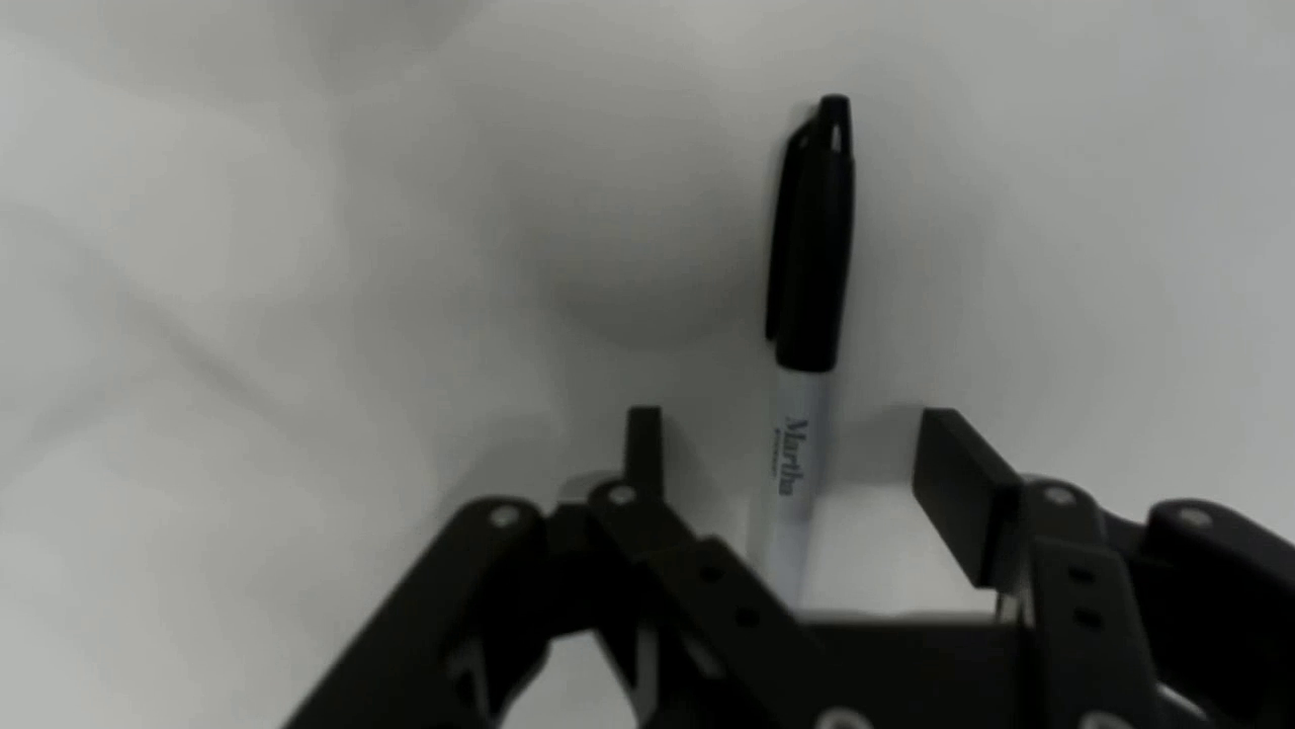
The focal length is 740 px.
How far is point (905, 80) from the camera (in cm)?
14.9
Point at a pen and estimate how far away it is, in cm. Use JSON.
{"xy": [815, 185], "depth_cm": 14.8}
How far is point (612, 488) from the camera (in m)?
0.12
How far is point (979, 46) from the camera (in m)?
0.15
